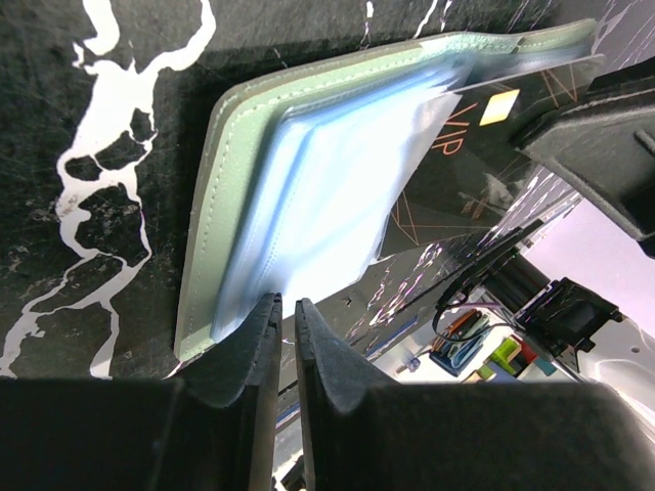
Prompt: how far away is the surface at [640, 306] from the surface at [148, 411]
[centimetres] Answer in a sentence.
Response: My estimate is 89.6 centimeters.

Prompt: Along the viewing direction, how far away is the surface at [463, 398] in centimetres? Tell me briefly.
Response: Maybe 3.4 centimeters.

Prompt: How far from the surface at [122, 389] is the surface at [238, 23] in centimetres? Tell me briefly.
Response: 6.1 centimeters

Prompt: The surface at [122, 389] closer than 1 centimeter to the lens?
Response: no

Prompt: How far are the surface at [412, 168] and the surface at [463, 398] from each other in centimetres? Tell me briefly.
Response: Close to 11.3 centimeters.

Prompt: Could you estimate how much farther the surface at [412, 168] is from the camera than the surface at [148, 411] in centimetres? Tell me briefly.
Response: 10.7 centimeters, approximately.

Prompt: please estimate depth for the surface at [640, 306]
[centimetres] Tell me briefly.
Response: Maybe 75.6 centimeters.

